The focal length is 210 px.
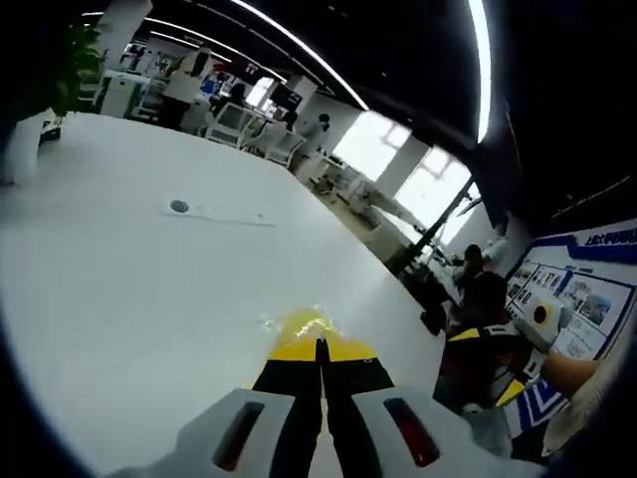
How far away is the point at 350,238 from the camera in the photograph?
85.3cm

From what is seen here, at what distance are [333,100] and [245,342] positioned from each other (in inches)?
273.29

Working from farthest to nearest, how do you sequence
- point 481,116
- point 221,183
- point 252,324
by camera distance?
point 481,116 → point 221,183 → point 252,324

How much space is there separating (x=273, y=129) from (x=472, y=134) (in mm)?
3671

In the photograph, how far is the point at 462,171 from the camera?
4.000 meters

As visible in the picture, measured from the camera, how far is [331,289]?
18.45 inches

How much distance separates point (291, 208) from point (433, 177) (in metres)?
4.813

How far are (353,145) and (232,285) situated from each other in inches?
227.86

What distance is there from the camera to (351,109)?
528.1cm

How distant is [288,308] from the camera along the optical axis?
340 millimetres

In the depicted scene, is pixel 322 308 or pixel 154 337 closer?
pixel 154 337

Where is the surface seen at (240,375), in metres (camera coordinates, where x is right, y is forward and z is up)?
(-0.095, 0.195, -0.158)

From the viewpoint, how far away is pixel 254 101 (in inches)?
207.66

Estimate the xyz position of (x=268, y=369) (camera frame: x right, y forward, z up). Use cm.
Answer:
(-2.2, 7.2, -5.3)

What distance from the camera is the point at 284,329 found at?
297 millimetres

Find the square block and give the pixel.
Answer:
(304, 327)

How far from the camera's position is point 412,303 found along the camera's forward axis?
2.291 feet
